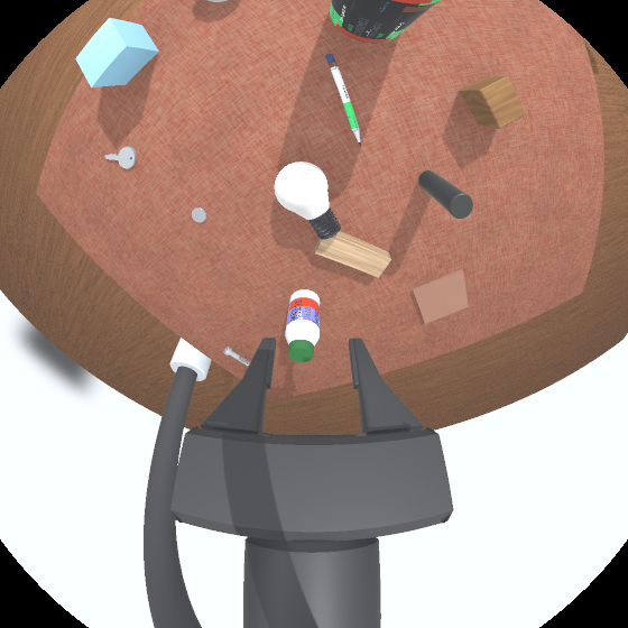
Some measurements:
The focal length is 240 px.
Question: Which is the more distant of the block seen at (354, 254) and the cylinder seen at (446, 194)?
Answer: The block.

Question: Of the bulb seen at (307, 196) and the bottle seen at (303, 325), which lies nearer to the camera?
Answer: The bulb.

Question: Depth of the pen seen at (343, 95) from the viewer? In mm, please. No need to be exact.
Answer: About 148 millimeters.

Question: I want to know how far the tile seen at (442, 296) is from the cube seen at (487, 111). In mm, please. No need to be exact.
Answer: About 254 millimeters.

